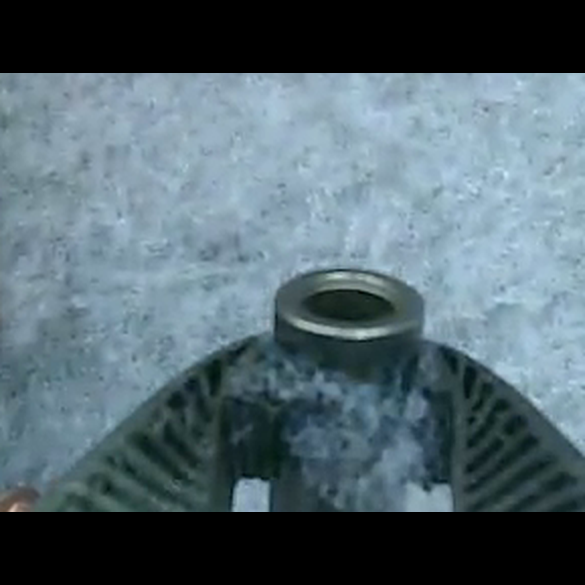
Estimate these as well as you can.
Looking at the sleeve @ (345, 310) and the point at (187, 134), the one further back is the point at (187, 134).
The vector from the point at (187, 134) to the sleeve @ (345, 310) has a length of 10.6 cm.
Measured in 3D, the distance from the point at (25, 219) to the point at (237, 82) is 5.9 cm.
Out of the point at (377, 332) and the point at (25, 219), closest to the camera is the point at (377, 332).
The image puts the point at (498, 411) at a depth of 11.0 cm.
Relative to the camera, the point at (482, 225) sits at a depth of 18.5 cm.
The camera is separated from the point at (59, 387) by 21.1 cm.
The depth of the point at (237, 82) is 20.8 cm.
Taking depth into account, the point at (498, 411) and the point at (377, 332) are 1.8 cm apart.
